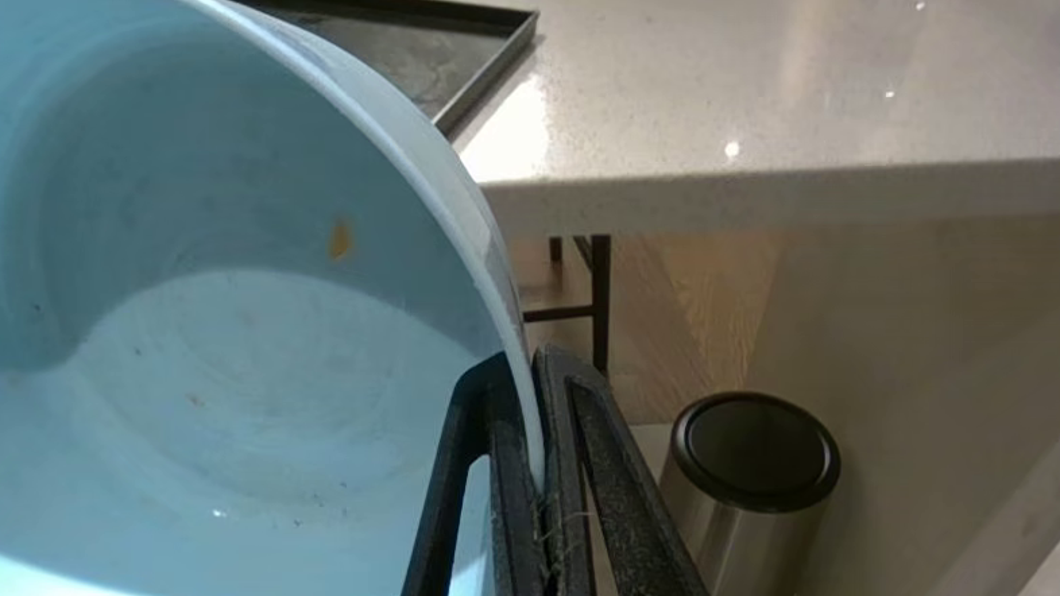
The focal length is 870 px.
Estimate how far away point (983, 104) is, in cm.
56.0
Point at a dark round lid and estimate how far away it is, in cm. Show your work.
Position in the image: (751, 445)
Opposite edges: (675, 429), (838, 476)
Apparent size = √((838 - 675)² + (476 - 429)²) = 170 px
Real size ≈ 20.0 cm
Distance = focal length · real size / apparent size = 870 · 20.0 / 170 = 102.4 cm
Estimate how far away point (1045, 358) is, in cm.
72.7
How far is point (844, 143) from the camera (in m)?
0.524
